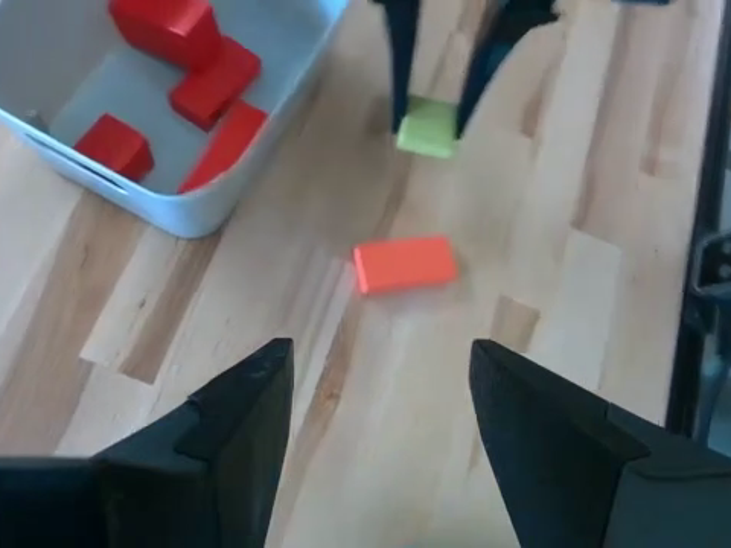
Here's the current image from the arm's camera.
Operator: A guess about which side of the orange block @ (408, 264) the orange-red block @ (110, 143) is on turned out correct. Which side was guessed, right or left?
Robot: left
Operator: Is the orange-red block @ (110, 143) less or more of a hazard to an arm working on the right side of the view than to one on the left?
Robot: less
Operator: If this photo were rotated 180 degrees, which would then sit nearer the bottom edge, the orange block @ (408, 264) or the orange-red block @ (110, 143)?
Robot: the orange-red block
